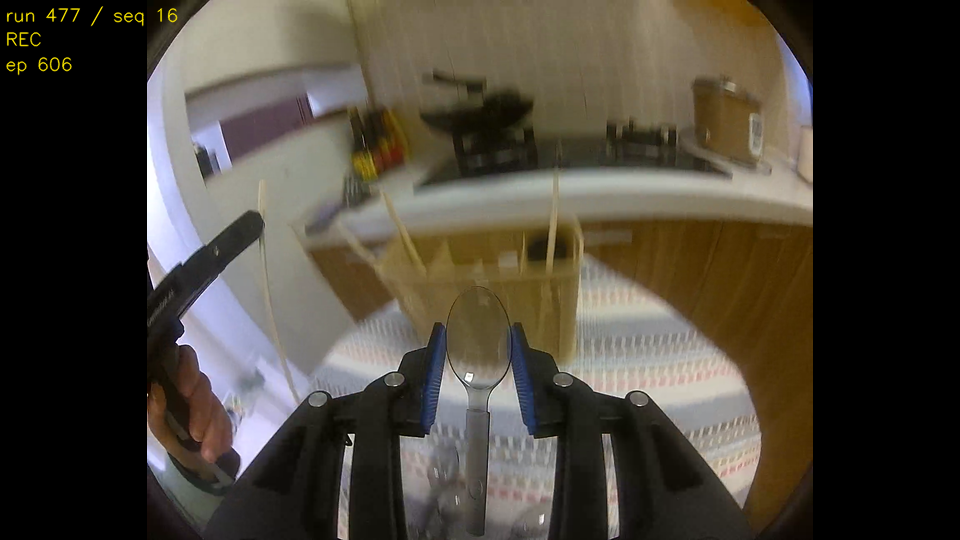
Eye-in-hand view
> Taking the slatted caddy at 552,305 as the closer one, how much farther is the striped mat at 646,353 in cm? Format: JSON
{"estimate_cm": 3}
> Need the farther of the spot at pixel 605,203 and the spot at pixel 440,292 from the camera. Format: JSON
{"estimate": "spot at pixel 605,203"}
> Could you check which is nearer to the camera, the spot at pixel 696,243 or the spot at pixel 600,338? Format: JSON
{"estimate": "spot at pixel 600,338"}
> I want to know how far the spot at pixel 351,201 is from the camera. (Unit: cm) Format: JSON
{"estimate_cm": 53}
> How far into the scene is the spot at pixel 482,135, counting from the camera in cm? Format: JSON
{"estimate_cm": 57}
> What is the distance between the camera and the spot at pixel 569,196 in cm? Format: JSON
{"estimate_cm": 37}
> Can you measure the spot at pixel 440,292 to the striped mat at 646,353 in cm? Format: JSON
{"estimate_cm": 24}
